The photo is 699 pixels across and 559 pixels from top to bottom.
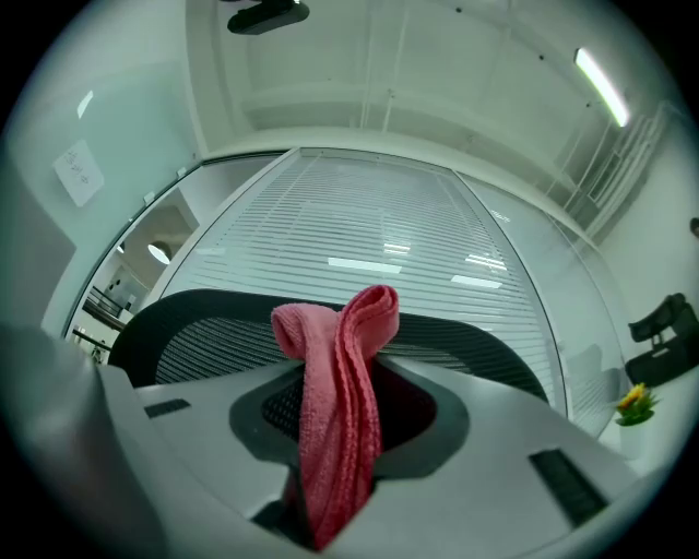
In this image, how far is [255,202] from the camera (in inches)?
22.55

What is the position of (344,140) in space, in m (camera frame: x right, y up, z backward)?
(-0.046, 1.083, -1.091)

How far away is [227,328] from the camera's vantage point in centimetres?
11.5

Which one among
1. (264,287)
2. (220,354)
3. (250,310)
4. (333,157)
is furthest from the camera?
(333,157)

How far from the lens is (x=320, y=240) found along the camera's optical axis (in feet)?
1.522

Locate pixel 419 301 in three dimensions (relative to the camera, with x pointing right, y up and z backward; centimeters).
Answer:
(16.0, -5.9, -35.9)

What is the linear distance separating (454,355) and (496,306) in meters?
0.400

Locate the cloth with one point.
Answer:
[343, 404]

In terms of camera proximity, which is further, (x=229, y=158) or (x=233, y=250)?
(x=229, y=158)

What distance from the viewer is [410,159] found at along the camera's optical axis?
96.8 centimetres

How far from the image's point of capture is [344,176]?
77.0 centimetres

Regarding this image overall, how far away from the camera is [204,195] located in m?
1.199

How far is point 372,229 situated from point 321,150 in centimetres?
89.2

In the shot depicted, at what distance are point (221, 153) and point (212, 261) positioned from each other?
4.343 feet

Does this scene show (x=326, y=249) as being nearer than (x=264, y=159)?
Yes

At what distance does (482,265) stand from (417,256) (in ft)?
0.736

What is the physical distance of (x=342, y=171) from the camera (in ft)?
2.661

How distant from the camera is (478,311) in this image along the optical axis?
345 mm
